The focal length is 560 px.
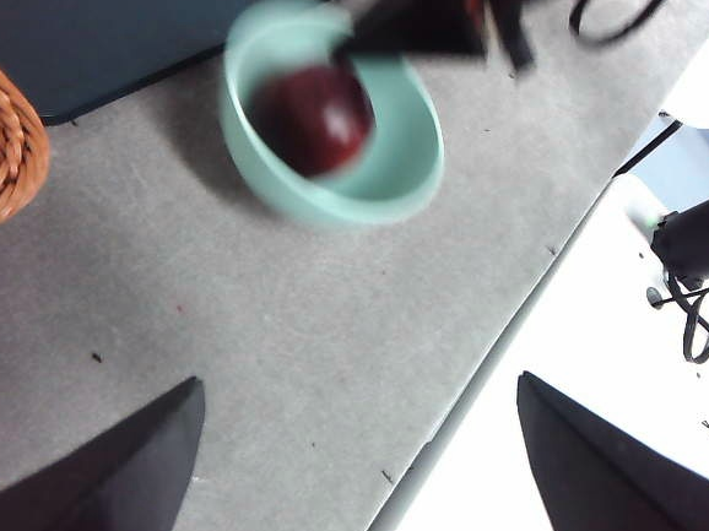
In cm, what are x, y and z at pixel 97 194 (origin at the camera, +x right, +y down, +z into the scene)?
(-12.9, -3.6, 28.3)

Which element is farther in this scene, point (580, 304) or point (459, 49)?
point (580, 304)

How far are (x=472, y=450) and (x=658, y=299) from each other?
237 mm

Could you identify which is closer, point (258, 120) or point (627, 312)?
point (258, 120)

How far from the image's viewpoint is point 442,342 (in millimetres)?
349

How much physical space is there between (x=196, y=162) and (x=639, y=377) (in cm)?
35.1

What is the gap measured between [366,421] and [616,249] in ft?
0.907

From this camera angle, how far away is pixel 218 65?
34.2 centimetres

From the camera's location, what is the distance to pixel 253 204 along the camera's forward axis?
0.321 metres

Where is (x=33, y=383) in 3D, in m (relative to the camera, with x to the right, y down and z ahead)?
(-0.138, 0.051, 0.244)

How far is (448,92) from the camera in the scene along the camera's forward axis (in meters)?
0.431

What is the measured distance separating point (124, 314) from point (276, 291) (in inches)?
3.09

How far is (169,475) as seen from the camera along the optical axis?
10.5 centimetres

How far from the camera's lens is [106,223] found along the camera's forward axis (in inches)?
11.02

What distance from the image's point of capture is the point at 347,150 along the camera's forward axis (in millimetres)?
295

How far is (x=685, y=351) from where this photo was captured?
45.5cm

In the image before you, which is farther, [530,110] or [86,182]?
[530,110]

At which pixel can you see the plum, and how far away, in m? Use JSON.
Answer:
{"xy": [312, 118], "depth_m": 0.286}

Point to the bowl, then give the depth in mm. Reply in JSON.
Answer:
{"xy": [391, 183], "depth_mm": 336}
